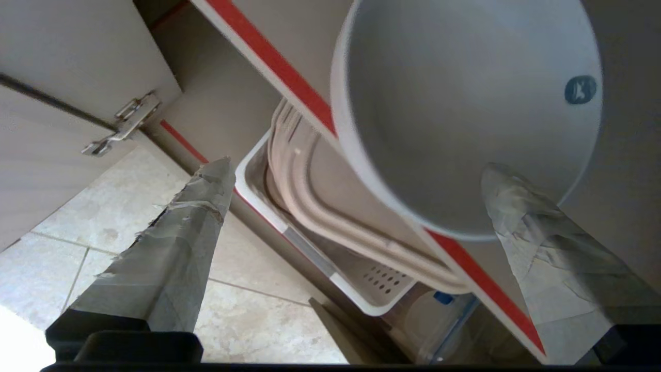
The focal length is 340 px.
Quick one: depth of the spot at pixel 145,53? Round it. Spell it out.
thirty-four centimetres
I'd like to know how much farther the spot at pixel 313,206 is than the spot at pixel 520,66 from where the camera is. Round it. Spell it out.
twelve centimetres
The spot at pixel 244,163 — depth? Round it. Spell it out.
thirty-seven centimetres
